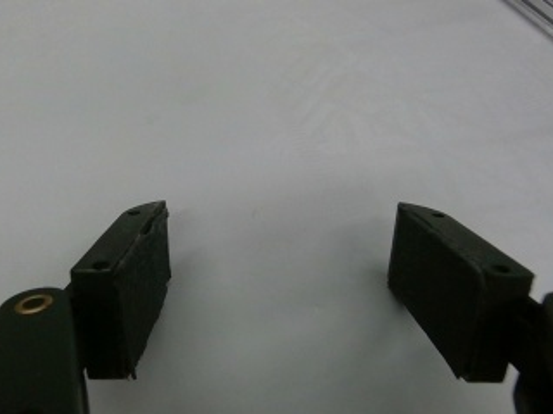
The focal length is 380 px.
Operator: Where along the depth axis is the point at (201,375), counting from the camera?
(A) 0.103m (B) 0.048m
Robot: (A) 0.103m
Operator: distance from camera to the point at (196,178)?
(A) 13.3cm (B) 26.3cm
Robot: (A) 13.3cm
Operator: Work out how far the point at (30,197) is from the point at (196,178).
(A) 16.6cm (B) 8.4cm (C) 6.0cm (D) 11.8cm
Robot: (C) 6.0cm
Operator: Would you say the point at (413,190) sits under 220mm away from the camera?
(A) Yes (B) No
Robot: (A) Yes
